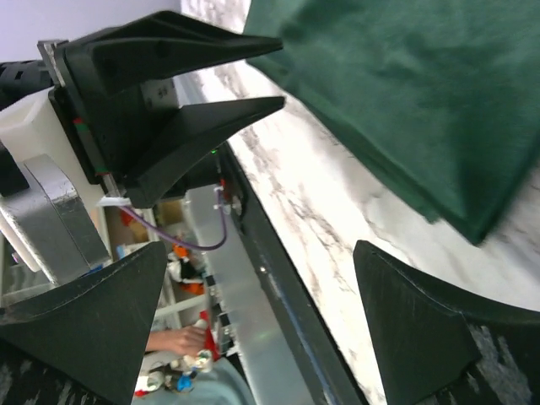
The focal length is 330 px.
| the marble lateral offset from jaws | right: 0.049 m |
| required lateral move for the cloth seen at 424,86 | right |
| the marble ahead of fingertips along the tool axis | 0.097 m |
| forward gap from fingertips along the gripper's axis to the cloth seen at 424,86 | 0.061 m |
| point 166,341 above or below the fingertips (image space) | below |
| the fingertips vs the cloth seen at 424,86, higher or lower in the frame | lower |
